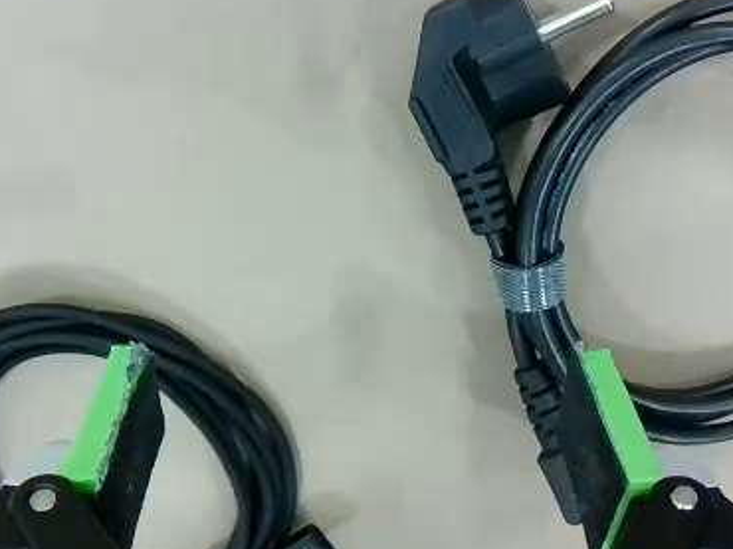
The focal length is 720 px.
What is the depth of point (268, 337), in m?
0.225
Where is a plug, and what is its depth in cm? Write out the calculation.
Pixel: (484, 74)
Edges: (418, 57), (538, 114)
Apparent size = √((538 − 418)² + (114 − 57)²) = 133 px
Actual size ≈ 3.2 cm
Depth = focal length × actual size / apparent size = 720 × 3.2 / 133 = 17.3 cm
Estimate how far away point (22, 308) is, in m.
0.215
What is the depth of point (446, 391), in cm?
22.7
